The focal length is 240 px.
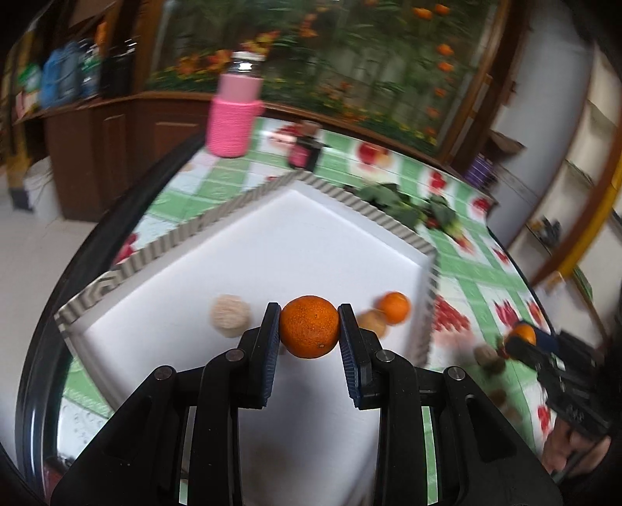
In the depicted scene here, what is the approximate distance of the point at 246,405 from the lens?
0.210ft

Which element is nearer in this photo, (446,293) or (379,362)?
(379,362)

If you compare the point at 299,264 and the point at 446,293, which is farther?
the point at 446,293

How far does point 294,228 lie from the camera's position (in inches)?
10.95

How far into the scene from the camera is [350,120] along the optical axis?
1.106 meters

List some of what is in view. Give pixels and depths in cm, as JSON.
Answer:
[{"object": "brown fruit", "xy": [372, 322], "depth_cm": 18.5}, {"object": "striped tray", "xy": [218, 230], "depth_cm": 23.1}]

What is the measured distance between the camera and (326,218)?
1.035ft

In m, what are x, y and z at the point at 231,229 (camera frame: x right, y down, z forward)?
(-0.081, -0.026, 0.243)

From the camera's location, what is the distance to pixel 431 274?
25.6 centimetres

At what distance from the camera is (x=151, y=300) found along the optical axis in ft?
0.516

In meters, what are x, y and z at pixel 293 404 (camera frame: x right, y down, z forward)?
(-0.010, 0.102, 0.140)

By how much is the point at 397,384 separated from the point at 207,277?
17.4 cm

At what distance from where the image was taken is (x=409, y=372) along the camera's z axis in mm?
66

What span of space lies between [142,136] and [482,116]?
209.5 centimetres

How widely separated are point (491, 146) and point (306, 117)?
52.57 inches

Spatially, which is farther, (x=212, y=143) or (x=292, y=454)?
(x=212, y=143)

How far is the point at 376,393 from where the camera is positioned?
0.212ft

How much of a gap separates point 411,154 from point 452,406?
4.614 feet
